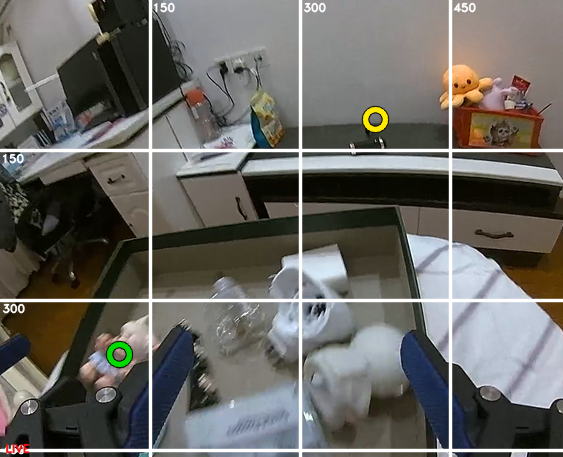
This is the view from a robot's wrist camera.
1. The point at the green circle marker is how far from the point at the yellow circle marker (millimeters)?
1232 millimetres
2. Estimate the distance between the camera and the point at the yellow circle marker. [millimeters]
1171 millimetres
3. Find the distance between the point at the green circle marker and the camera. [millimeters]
210 millimetres
